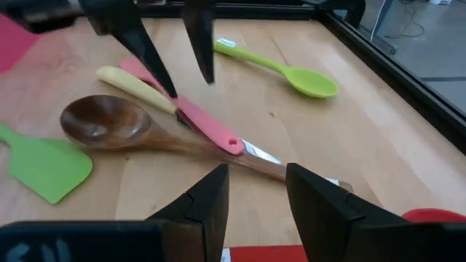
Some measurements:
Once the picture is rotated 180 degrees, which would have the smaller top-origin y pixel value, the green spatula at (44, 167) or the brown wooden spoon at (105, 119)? The green spatula
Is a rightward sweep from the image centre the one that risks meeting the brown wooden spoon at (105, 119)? No
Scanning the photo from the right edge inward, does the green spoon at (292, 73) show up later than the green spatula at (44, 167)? No
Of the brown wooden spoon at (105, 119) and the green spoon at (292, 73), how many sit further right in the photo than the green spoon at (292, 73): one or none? None
